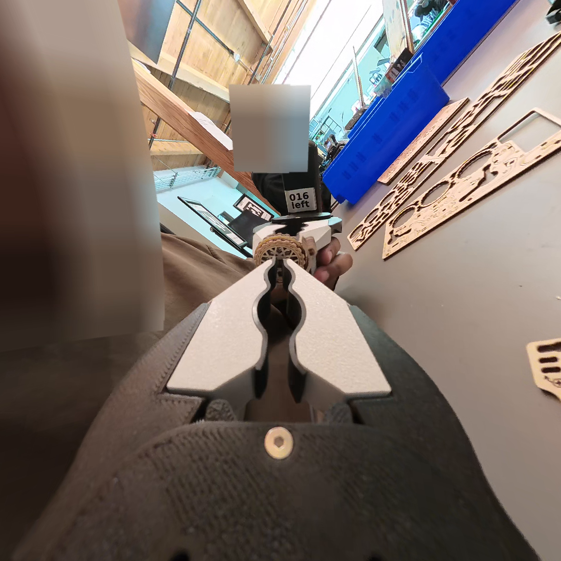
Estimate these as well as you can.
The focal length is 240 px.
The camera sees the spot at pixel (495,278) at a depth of 14.8 cm.
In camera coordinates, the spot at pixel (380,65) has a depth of 437.2 cm.
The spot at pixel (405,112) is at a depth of 48.7 cm.
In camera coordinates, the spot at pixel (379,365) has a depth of 7.1 cm.
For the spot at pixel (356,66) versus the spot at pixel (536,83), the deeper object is the spot at pixel (356,66).
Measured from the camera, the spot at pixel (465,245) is 18.6 cm away.
